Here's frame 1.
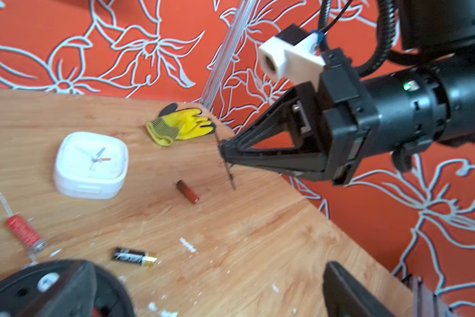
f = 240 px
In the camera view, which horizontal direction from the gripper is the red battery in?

Left.

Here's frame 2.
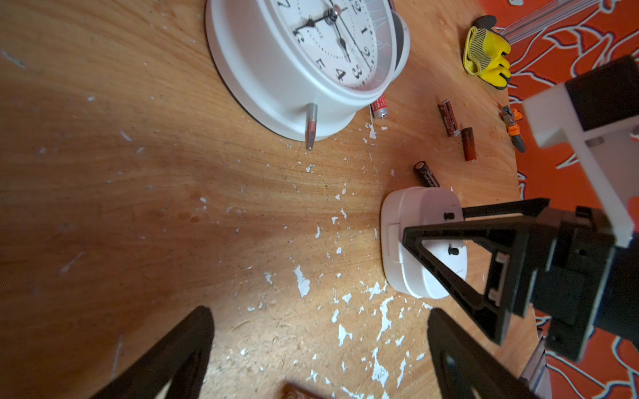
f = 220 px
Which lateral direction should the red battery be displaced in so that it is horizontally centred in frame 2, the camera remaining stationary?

Left.

